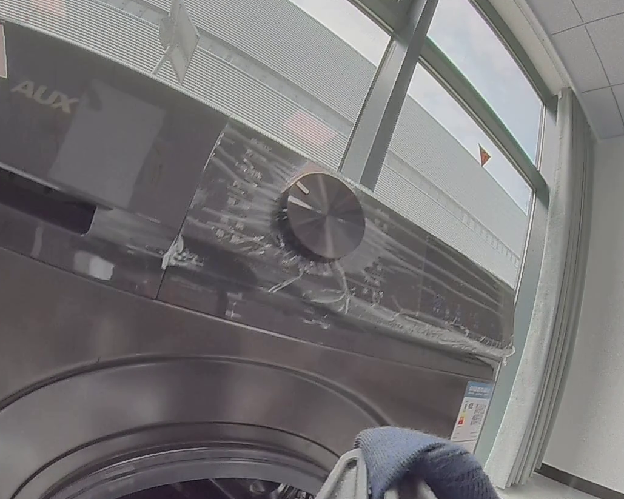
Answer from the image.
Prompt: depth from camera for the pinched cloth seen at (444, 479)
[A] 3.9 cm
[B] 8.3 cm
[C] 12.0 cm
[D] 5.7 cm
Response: D

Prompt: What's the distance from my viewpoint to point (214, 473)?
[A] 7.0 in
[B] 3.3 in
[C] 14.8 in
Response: A

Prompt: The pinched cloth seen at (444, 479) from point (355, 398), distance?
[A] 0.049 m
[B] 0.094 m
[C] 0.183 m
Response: C

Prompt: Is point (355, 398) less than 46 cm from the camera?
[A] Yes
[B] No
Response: A

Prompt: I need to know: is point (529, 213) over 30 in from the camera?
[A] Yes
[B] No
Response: A

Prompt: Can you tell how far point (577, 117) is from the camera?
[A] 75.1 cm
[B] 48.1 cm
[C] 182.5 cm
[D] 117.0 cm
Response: C

